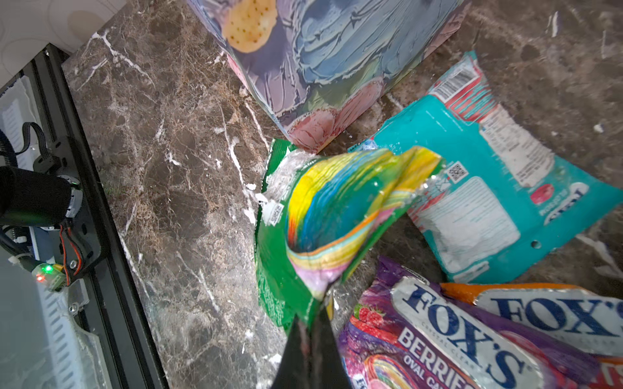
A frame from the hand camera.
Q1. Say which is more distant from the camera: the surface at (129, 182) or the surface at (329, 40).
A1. The surface at (129, 182).

